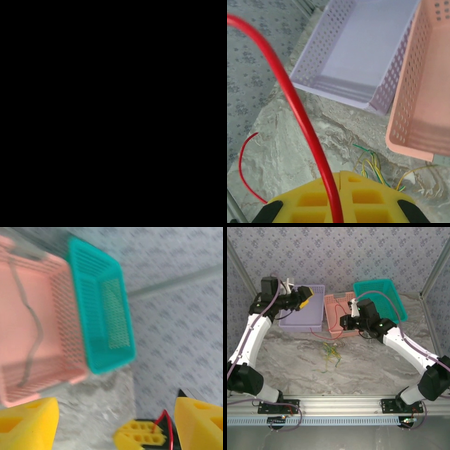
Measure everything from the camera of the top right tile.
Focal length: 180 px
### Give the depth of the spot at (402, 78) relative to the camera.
28.2 centimeters

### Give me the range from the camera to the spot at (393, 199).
6.4 centimeters

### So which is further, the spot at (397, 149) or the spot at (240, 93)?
the spot at (240, 93)

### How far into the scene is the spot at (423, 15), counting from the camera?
33.0 centimeters

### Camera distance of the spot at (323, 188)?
7.2 centimeters

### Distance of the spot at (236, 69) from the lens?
60.2 centimeters

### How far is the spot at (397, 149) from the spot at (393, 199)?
19.2 centimeters

